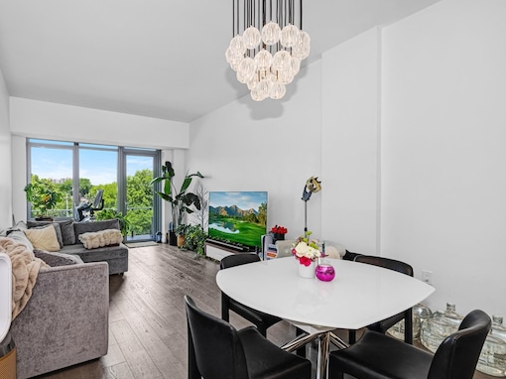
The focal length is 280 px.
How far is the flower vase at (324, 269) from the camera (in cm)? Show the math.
Edges: (325, 257), (325, 282)
Physical span ≈ 14.9 cm
Span in pixels = 282 − 257 = 25 px
Distance = focal length × physical span ÷ span in pixels = 280 × 14.9 ÷ 25 = 166.9 cm
